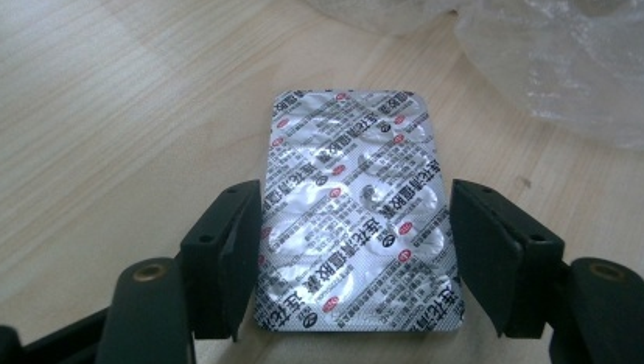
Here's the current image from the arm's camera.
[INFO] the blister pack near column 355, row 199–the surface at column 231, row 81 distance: 0.080m
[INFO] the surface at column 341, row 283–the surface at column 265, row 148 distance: 0.060m
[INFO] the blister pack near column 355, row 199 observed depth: 0.105m
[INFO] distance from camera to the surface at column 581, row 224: 0.114m
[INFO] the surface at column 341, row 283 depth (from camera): 0.093m
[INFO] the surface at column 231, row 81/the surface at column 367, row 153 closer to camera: the surface at column 367, row 153
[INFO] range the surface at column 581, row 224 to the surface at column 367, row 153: 0.077m
